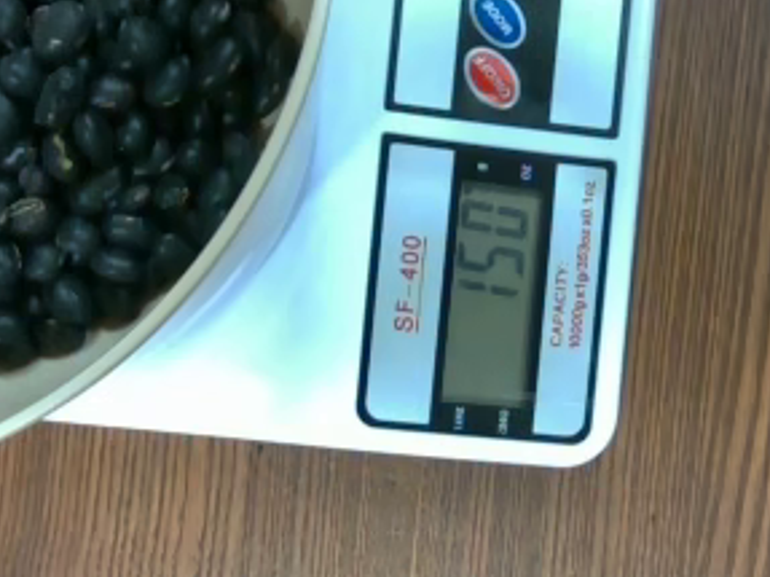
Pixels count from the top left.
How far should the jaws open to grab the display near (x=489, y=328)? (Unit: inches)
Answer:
0.8 in.
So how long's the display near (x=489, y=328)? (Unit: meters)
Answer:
0.051 m.
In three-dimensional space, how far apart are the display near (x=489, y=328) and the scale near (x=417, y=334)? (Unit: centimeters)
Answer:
1.7 cm.
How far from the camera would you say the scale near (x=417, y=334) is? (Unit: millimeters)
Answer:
202 mm.
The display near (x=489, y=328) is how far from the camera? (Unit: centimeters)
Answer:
20.4 cm.
